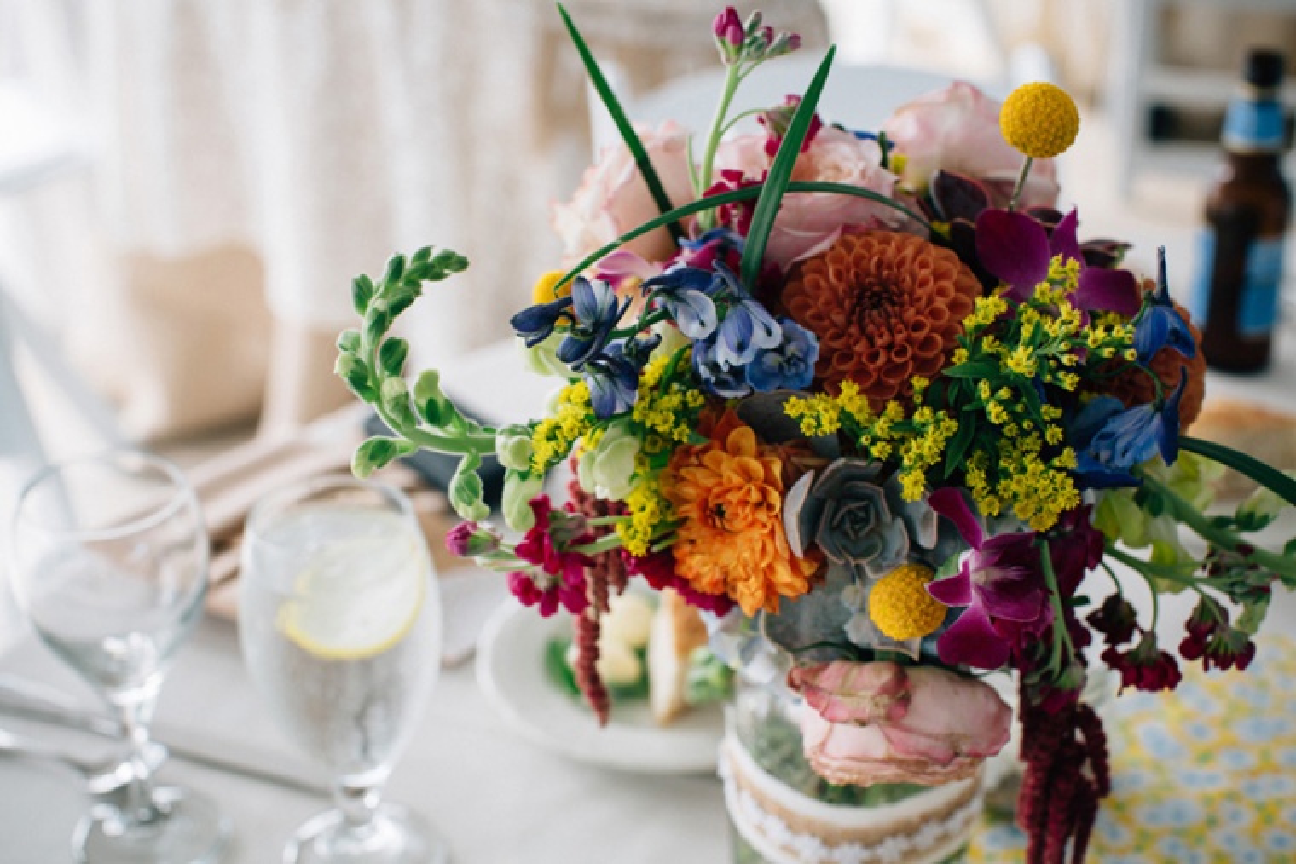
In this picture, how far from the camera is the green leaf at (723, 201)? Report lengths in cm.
77.4
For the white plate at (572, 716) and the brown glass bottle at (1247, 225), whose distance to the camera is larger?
brown glass bottle
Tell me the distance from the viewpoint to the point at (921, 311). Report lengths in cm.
76.5
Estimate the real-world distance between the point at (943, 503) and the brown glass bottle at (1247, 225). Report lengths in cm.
65.1
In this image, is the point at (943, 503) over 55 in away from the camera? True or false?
False.
